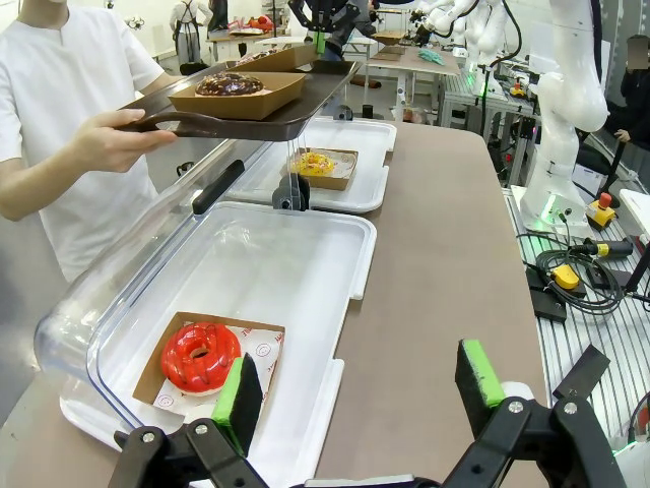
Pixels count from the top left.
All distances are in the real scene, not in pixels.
The distance of pixel 219,256 from pixel 86,295 is about 297 millimeters.
Measured from the camera, pixel 245,247 is 577 millimeters away.
The direct distance between pixel 95,15 and pixel 351,366 works out to 768 millimeters.
